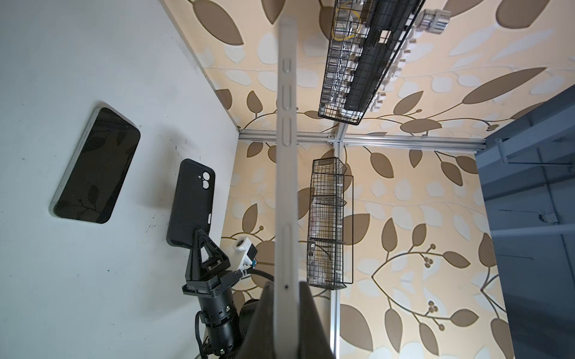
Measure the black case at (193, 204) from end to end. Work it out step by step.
Physical size: about 15.7 cm
Edges: (185, 247), (201, 164)
Size in the image = sqrt((201 - 185)^2 + (247 - 164)^2) = 85 px
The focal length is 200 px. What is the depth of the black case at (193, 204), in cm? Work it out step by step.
Distance = focal length * physical size / size in the image = 200 * 15.7 / 85 = 36.9 cm
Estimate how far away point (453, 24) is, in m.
0.399
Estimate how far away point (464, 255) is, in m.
0.677
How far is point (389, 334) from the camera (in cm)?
63.0
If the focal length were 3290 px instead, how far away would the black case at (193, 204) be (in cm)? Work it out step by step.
Distance = focal length * physical size / size in the image = 3290 * 15.7 / 85 = 607.7 cm
